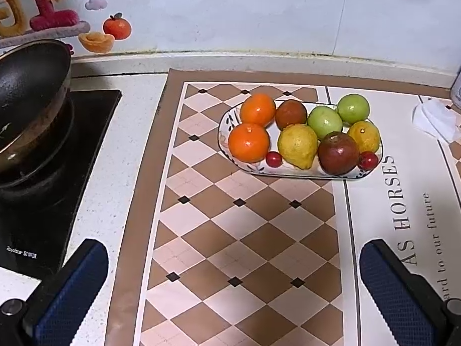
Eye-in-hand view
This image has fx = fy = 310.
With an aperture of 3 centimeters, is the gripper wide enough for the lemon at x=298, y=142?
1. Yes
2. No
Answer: 2
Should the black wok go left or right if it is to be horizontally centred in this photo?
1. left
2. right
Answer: 2
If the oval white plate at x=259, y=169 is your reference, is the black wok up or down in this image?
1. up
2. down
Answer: 1
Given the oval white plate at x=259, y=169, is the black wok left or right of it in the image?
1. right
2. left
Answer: 2
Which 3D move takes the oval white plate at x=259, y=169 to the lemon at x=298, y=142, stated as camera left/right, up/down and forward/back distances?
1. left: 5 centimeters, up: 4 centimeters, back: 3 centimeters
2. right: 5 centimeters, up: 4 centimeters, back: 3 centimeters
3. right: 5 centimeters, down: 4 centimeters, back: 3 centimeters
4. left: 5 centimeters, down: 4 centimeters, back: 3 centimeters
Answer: 2
